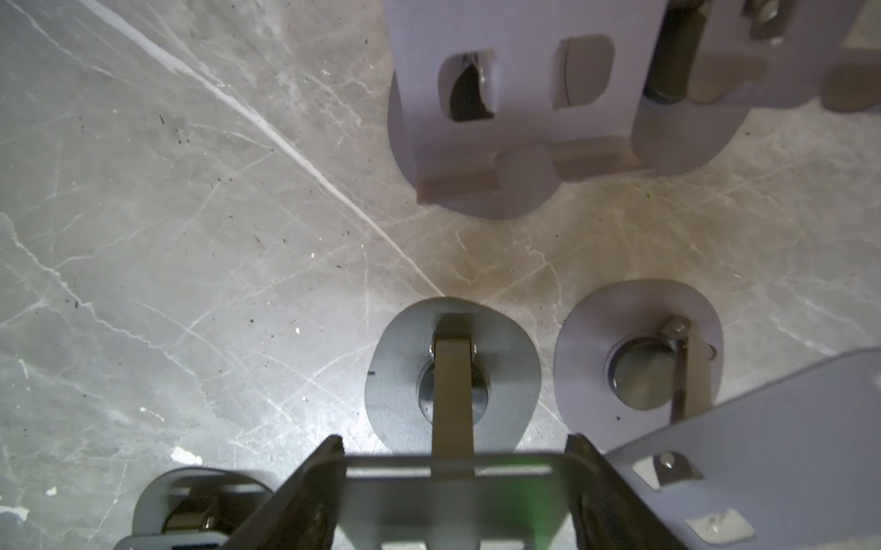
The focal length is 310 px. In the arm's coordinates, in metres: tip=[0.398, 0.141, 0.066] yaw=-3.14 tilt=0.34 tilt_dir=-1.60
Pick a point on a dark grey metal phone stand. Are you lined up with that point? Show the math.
Dark grey metal phone stand: at (405, 381)
Where the gripper would land: (450, 372)
Offset right in the picture: about -0.022 m
Offset up in the picture: about -0.004 m
Picture right, in the arm's axes = (cos(yaw), sin(yaw)) = (cos(-3.14), sin(-3.14)) = (-1.000, -0.002)
Picture up, in the arm's axes = (-sin(yaw), cos(yaw)) = (0.002, -1.000)
Move = offset right * picture right + offset up * picture up = -0.022 * (-1.000, -0.002) + (-0.004) * (0.002, -1.000) = (0.022, 0.004) m
New position = tip + move = (0.398, 0.141) + (0.022, 0.004) = (0.420, 0.145) m
Distance to move = sqrt(0.022^2 + 0.004^2) = 0.022 m
Lined up (within 0.02 m)? 0.022 >= 0.02, so no
